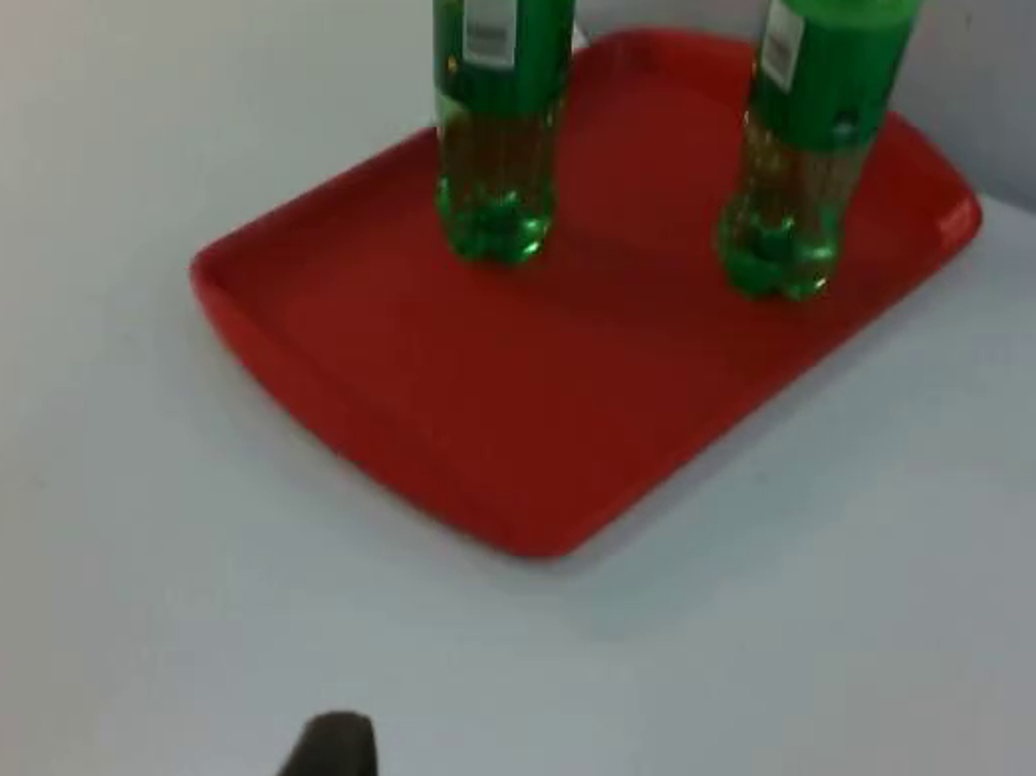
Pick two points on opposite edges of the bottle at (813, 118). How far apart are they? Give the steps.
Real size ≈ 5.6 cm
Endpoints: (749, 104), (876, 132)
Size in the image = √((876 − 749)² + (132 − 104)²) = 130 px
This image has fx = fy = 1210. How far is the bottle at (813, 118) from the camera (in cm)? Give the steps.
Depth = focal length × real size / size in the image = 1210 × 5.6 / 130 = 52.1 cm
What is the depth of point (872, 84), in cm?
50.4
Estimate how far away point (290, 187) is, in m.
0.67
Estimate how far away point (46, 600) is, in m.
0.50
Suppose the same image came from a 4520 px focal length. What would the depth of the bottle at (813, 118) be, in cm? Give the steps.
Depth = focal length × real size / size in the image = 4520 × 5.6 / 130 = 194.7 cm
